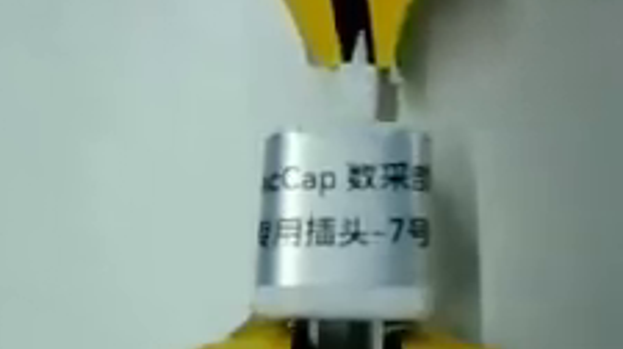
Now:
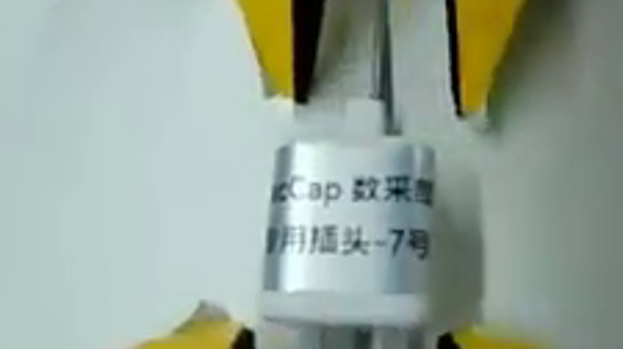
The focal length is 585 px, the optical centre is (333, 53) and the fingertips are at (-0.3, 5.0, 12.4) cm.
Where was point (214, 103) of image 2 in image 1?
[220, 69]
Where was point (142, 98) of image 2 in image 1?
[143, 53]
